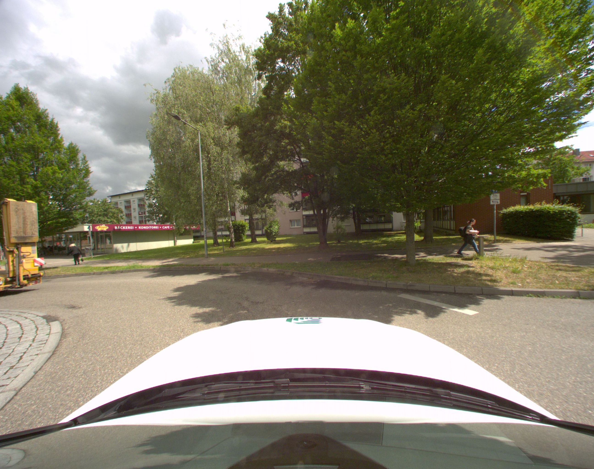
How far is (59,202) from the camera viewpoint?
1322cm

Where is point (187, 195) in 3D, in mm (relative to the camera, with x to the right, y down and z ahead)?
(-8848, -2904, 17286)

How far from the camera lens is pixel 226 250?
1872cm

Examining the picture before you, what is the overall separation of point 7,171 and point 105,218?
6067 centimetres

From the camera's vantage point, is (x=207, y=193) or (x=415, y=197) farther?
(x=207, y=193)

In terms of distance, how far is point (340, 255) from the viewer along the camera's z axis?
1105 cm

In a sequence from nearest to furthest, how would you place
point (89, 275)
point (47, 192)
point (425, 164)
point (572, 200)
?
point (425, 164)
point (89, 275)
point (47, 192)
point (572, 200)

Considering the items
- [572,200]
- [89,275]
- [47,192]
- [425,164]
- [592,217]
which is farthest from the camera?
[572,200]

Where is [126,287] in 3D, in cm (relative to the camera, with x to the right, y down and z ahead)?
(-629, 192, 802)

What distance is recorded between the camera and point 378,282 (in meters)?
6.13

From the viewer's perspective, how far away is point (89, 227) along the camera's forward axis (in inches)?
790

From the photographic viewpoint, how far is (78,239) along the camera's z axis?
93.6ft

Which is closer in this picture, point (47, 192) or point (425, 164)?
point (425, 164)

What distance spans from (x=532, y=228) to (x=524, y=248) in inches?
177

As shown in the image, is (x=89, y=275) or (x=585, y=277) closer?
(x=585, y=277)

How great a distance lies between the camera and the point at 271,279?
303 inches

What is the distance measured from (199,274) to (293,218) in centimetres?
2918

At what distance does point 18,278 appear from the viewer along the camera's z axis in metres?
7.97

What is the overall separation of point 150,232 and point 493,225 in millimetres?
36575

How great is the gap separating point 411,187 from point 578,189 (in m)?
20.4

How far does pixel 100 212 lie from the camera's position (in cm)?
5771

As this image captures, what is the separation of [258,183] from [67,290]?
8852 millimetres

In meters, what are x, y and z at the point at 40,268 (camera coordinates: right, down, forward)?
(-9.98, 1.35, 8.52)
